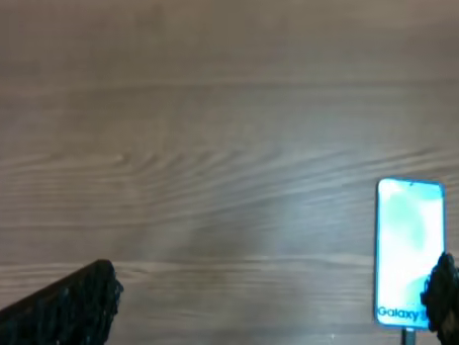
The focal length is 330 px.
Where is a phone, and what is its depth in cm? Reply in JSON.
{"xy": [410, 214], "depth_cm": 37.1}
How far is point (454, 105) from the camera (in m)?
0.42
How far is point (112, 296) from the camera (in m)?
0.09
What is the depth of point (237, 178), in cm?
38.3
